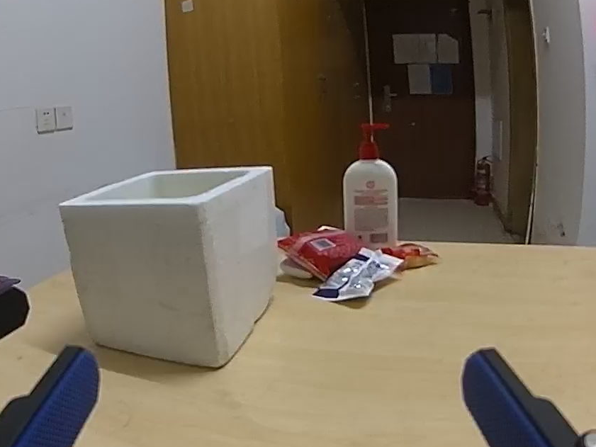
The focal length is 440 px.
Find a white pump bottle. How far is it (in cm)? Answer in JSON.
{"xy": [371, 196], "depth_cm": 63.9}
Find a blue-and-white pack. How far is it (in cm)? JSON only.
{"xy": [358, 275], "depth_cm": 54.4}
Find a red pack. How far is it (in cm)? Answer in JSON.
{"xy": [321, 247], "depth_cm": 57.7}
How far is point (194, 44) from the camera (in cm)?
193.5
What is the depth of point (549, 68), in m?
1.785
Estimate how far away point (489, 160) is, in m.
3.827
